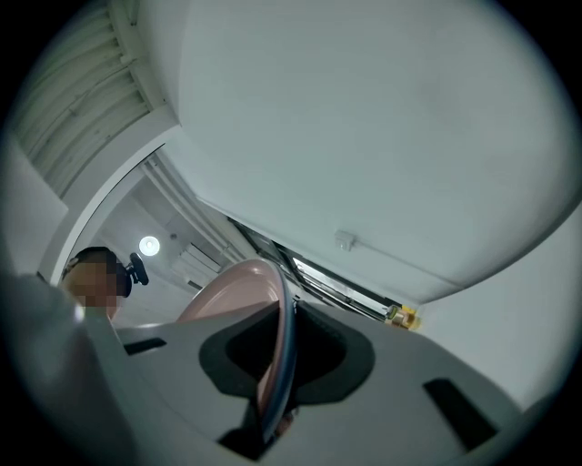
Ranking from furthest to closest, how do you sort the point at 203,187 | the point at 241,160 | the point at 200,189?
the point at 200,189 > the point at 203,187 > the point at 241,160

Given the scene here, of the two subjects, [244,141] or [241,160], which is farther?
[241,160]

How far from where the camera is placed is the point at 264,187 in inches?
28.57

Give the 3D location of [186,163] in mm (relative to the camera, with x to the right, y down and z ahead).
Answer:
(-1301, -869, 1312)

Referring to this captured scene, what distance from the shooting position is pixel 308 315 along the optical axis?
0.282ft

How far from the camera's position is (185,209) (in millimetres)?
2756

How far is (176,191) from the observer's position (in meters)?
2.384

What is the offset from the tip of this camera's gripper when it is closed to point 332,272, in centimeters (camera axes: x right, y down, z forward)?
(57.1, 50.0, 179.7)

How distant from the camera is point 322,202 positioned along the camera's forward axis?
1.767 feet

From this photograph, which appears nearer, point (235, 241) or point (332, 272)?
point (332, 272)

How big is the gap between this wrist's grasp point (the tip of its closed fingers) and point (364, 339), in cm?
6.7

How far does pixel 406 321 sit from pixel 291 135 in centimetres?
92.7

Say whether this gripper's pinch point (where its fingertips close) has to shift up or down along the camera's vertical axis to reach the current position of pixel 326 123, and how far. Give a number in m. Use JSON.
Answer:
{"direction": "up", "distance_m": 0.340}

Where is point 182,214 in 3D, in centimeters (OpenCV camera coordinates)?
(-264.8, -48.0, 272.3)

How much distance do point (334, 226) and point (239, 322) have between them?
0.583m

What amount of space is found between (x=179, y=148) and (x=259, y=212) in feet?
4.218

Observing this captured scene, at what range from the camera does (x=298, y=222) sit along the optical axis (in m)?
0.778

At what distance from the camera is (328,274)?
75.24 inches

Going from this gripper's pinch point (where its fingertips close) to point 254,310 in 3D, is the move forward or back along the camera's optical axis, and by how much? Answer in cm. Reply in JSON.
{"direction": "back", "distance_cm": 2.0}

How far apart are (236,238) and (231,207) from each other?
2.950 metres

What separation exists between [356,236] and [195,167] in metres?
1.673

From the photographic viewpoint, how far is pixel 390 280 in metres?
0.601

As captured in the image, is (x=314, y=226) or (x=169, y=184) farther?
(x=169, y=184)

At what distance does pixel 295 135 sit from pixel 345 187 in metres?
0.232

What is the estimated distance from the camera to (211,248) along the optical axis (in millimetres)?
4138

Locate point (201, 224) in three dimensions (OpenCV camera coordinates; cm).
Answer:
(-239.7, -26.3, 317.2)

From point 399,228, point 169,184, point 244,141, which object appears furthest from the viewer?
point 169,184
